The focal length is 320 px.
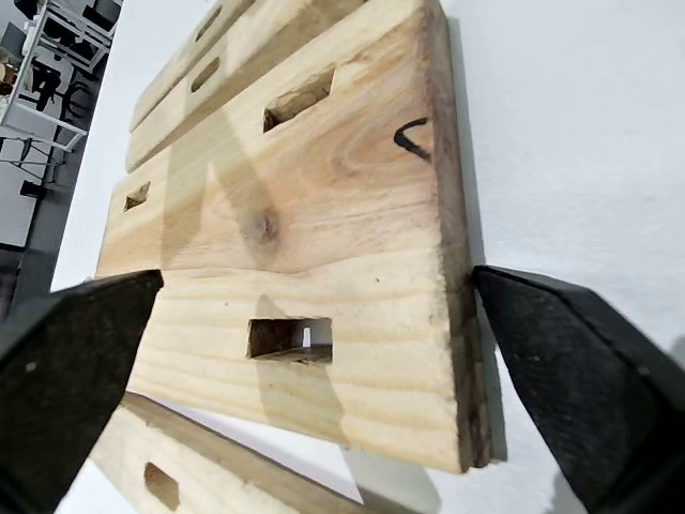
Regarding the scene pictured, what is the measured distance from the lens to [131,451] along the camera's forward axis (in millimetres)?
169

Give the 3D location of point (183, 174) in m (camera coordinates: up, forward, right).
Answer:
(0.054, 0.189, -0.089)

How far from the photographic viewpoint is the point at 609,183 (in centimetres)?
8.2

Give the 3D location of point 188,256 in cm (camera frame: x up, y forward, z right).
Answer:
(0.5, 16.5, -7.5)

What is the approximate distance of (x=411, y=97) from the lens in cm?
9.4

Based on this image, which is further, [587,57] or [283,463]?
[283,463]

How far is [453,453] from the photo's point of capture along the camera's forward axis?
7.2cm

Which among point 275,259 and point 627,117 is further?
point 275,259

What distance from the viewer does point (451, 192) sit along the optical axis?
0.298 feet

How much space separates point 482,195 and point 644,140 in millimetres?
38

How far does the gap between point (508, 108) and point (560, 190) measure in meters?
0.032

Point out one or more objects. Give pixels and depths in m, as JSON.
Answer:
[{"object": "seat board", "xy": [311, 215], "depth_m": 0.110}]

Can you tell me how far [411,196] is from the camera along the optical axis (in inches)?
3.44

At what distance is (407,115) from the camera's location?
0.306 feet

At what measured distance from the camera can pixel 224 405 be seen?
128 mm

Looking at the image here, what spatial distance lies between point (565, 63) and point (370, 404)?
113mm

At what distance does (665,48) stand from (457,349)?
94mm

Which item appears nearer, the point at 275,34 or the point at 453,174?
the point at 453,174
